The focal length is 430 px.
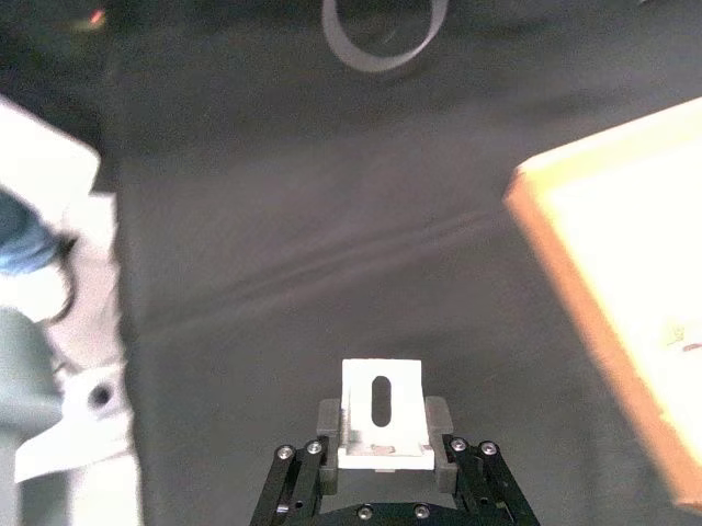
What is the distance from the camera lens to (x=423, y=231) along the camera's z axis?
289 mm

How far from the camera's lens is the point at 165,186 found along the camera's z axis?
322mm

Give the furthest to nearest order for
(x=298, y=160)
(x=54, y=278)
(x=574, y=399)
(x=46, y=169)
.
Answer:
(x=46, y=169)
(x=54, y=278)
(x=298, y=160)
(x=574, y=399)

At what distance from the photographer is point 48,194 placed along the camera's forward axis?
1.23m

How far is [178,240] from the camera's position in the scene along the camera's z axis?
30.4 cm

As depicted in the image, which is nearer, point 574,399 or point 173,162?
point 574,399

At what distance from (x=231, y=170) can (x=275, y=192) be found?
40 mm

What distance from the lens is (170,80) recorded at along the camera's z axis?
36.0 centimetres

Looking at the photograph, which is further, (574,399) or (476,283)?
(476,283)

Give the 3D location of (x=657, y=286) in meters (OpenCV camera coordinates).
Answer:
(0.188, 0.014, 0.261)

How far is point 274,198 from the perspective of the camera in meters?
0.31

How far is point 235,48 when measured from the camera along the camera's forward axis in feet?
1.20

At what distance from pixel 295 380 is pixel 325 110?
20.5 cm

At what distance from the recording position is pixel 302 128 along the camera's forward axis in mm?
330

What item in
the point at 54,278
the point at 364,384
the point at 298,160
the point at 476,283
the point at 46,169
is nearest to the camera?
the point at 364,384

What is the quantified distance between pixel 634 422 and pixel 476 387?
0.281 ft

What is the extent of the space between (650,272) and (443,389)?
0.489 ft

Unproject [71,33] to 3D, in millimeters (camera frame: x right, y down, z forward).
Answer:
(-509, -422, 783)

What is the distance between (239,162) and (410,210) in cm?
13.3

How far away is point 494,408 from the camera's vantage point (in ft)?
0.80

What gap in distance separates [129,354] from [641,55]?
1.412 ft

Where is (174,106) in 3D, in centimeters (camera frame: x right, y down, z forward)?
(-14.2, -12.8, 34.9)
